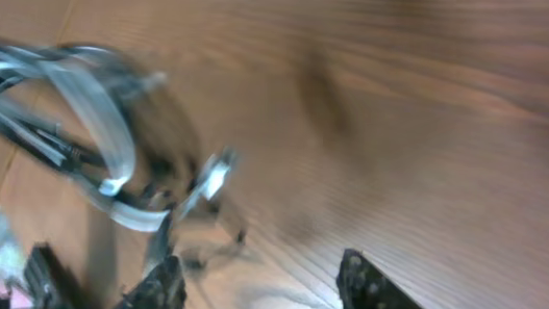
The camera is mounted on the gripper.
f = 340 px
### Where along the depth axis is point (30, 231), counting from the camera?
634 millimeters.

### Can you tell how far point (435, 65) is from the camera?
274 millimeters.

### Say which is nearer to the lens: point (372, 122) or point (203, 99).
Point (372, 122).

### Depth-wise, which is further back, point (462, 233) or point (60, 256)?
Point (60, 256).

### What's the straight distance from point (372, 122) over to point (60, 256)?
546 millimeters.

